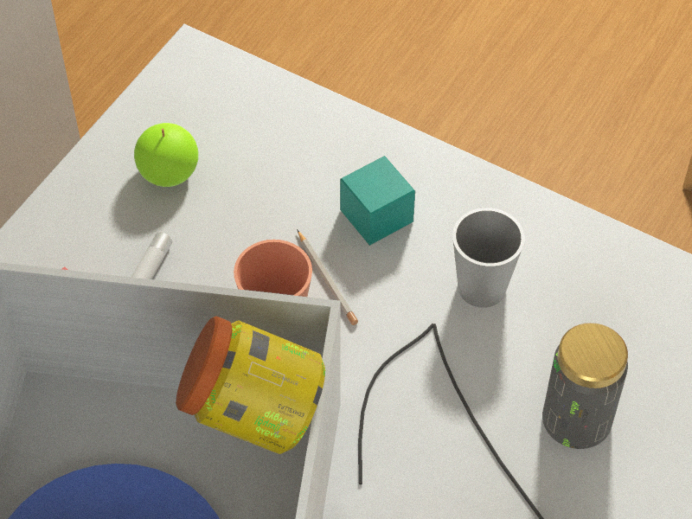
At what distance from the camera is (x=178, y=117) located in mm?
1655

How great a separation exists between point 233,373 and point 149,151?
1.325 ft

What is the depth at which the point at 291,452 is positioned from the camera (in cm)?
142.5

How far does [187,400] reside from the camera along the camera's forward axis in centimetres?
123.0

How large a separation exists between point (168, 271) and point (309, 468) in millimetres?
376

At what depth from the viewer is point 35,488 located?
1404mm

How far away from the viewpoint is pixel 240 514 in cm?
139.0

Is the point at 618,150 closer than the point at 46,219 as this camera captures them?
No

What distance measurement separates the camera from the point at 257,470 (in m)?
1.415

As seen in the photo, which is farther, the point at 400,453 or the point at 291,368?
the point at 400,453

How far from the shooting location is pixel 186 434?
143.5cm

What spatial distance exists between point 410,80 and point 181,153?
1.001 metres

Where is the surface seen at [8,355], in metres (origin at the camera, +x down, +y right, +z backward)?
(0.085, -0.299, -1.408)

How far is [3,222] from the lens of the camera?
6.524 feet

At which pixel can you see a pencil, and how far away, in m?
(328, 279), 1.528 m

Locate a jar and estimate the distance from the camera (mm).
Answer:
[251,384], 1225 mm

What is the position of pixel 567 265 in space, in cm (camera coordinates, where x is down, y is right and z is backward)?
(0.6, 21.5, -154.7)

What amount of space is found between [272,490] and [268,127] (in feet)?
1.374

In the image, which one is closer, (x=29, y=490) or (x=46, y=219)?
(x=29, y=490)
